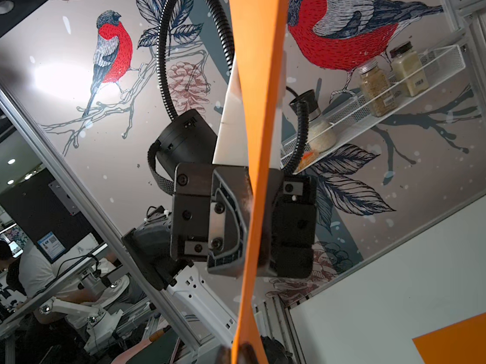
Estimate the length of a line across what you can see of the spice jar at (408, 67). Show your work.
Actual size ≈ 10.6 cm
Edges: (397, 47), (421, 91)
Size in pixels = √((421 − 397)² + (91 − 47)²) = 50 px
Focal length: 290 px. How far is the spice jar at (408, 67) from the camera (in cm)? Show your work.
Depth = focal length × actual size ÷ size in pixels = 290 × 10.6 ÷ 50 = 61.5 cm
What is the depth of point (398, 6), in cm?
70.5
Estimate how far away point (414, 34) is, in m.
0.72
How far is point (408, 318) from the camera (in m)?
0.59
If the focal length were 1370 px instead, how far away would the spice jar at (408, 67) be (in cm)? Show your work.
Depth = focal length × actual size ÷ size in pixels = 1370 × 10.6 ÷ 50 = 290.4 cm
